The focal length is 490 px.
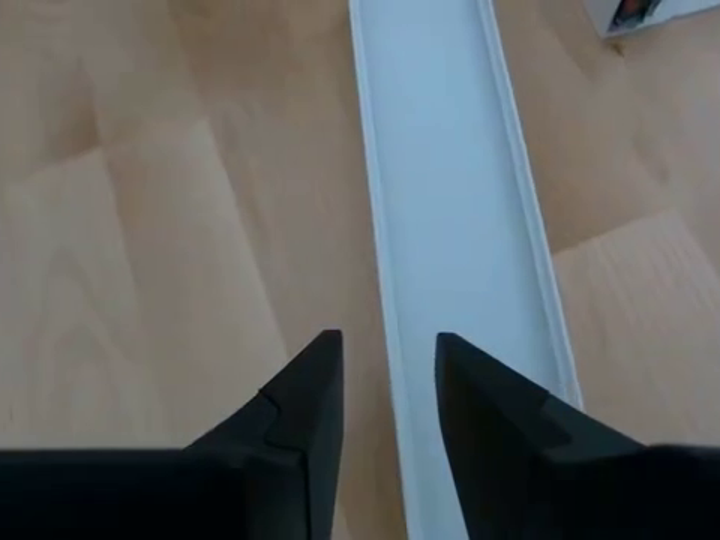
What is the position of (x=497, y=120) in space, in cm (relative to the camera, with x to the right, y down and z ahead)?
(4.8, -5.2, 17.3)

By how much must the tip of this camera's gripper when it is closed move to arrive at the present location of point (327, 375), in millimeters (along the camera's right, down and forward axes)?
(-11, -1, -28)

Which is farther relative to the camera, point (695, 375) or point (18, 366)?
point (18, 366)

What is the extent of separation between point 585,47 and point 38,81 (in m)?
0.223

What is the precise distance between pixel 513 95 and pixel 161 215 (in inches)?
5.30

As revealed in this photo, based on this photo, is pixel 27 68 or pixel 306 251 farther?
pixel 27 68

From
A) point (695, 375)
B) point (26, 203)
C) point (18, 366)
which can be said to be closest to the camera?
point (695, 375)

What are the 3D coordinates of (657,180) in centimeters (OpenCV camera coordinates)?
(9.6, -2.9, 16.2)

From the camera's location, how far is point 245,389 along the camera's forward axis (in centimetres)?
15.2

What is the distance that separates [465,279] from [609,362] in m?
0.047

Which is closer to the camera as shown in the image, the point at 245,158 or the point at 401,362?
the point at 401,362

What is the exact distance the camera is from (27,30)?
0.704 ft

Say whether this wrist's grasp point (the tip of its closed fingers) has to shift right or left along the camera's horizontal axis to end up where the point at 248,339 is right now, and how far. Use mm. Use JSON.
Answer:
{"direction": "left", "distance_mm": 42}

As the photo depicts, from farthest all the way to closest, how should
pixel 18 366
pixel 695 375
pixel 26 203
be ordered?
pixel 26 203
pixel 18 366
pixel 695 375

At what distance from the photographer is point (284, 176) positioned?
0.176m

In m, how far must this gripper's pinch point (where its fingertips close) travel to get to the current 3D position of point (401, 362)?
0.041

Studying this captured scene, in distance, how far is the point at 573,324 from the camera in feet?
0.489

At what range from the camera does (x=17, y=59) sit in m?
0.210

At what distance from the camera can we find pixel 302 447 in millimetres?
60

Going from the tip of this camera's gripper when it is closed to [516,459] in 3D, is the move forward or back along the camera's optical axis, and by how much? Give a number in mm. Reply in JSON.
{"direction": "back", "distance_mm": 43}

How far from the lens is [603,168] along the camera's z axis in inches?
6.49

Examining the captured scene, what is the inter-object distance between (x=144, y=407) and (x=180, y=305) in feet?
0.114

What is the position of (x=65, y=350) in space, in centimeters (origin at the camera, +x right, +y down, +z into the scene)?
(-10.1, 2.8, 16.2)

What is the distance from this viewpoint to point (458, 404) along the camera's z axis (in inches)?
3.47

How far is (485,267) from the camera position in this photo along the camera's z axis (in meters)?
0.156

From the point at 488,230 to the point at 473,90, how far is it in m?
0.055

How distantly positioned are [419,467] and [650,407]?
6.7cm
